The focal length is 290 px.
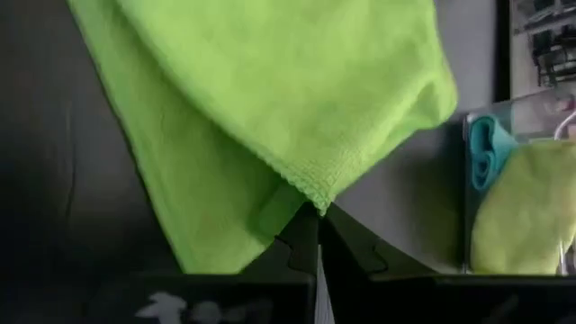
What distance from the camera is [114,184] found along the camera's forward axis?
10.9cm

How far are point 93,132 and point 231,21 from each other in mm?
80

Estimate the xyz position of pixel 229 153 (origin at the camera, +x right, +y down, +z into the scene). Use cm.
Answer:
(-2.7, -0.5, 13.6)

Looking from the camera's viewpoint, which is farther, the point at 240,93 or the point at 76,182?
the point at 240,93

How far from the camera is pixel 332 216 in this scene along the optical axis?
0.09m

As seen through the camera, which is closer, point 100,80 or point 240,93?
point 100,80

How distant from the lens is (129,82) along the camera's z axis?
11.3cm

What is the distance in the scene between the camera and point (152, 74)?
4.65 inches

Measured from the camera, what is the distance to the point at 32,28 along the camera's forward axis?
9.3cm

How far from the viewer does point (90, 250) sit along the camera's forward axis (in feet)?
0.34

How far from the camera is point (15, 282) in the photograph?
0.294 ft

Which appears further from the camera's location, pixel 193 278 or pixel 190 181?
pixel 190 181

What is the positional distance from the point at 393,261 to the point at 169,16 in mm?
123

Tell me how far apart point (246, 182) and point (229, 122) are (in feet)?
0.10

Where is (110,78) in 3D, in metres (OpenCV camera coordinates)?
(-0.067, -0.031, 0.108)

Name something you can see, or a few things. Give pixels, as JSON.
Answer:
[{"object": "corner hem", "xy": [310, 194]}]

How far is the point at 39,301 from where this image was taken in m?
0.09

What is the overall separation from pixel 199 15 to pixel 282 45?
1.82 inches
